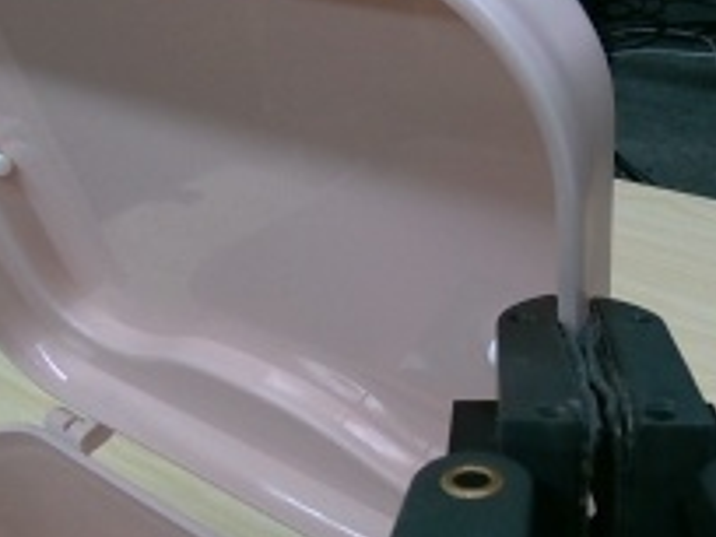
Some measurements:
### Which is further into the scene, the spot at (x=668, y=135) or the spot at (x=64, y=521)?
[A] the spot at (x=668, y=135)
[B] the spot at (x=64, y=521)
A

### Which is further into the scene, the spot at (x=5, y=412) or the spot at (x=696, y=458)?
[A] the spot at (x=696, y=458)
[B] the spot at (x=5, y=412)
B

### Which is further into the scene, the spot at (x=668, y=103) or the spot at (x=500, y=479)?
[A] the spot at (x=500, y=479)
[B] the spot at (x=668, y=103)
B

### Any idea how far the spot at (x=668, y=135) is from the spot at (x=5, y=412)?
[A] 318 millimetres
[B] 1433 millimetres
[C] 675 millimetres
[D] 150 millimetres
B

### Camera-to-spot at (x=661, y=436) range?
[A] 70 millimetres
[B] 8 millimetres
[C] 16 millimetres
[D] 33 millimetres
A

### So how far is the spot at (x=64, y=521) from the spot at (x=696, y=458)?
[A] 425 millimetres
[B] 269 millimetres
B

